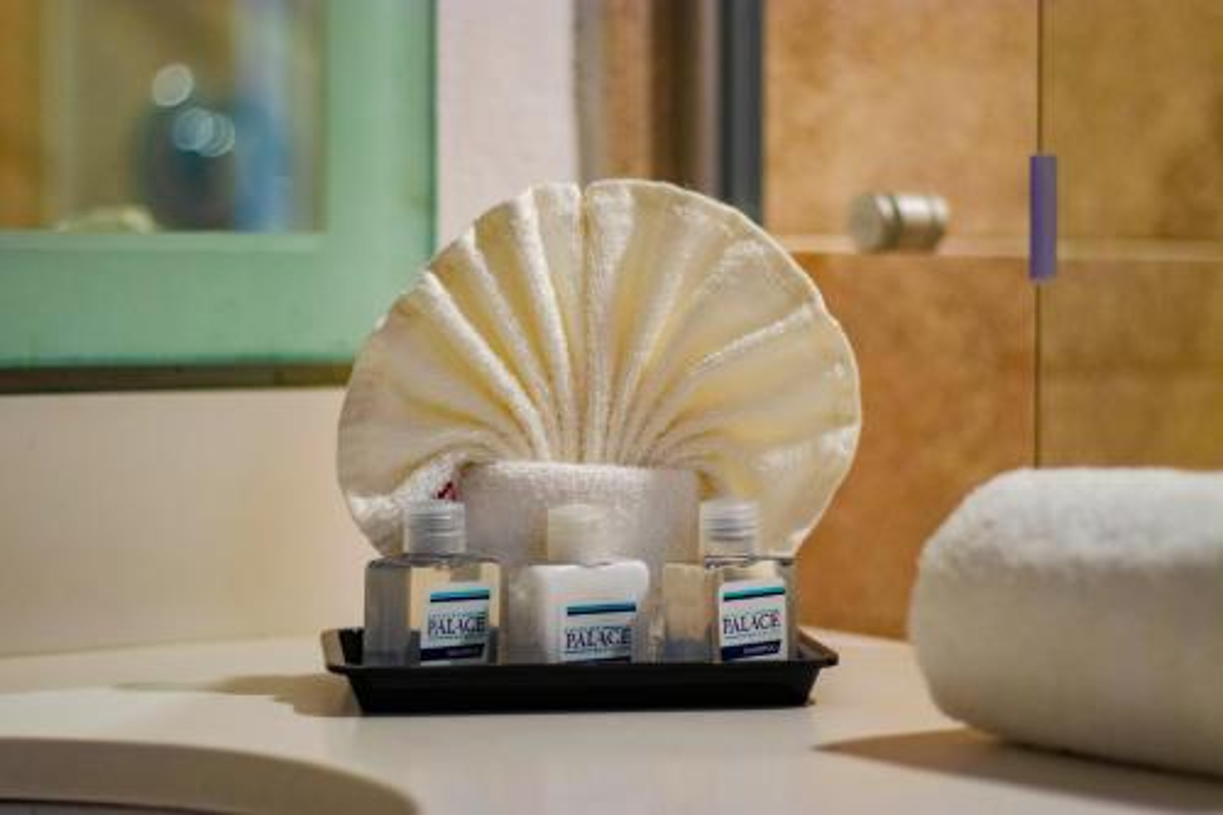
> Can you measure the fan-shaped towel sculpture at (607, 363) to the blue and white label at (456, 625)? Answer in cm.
12.7 centimetres
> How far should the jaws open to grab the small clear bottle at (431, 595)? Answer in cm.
5.2 centimetres
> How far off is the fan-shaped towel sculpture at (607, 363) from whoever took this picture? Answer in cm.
130.1 centimetres
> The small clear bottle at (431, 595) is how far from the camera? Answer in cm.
124.4 centimetres
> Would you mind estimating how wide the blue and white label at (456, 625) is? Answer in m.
0.024 metres
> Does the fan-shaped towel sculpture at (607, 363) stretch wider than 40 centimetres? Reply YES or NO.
NO
